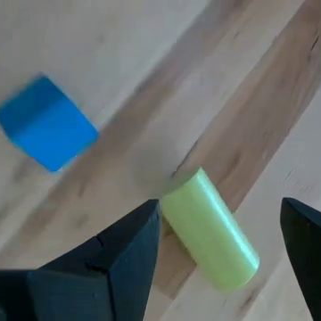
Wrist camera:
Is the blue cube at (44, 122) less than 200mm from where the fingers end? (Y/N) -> Y
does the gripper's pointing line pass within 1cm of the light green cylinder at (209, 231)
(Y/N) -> N
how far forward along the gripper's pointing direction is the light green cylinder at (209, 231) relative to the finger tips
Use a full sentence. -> The light green cylinder at (209, 231) lies ahead of the gripper tips, along the gripper axis, by 2.6cm.
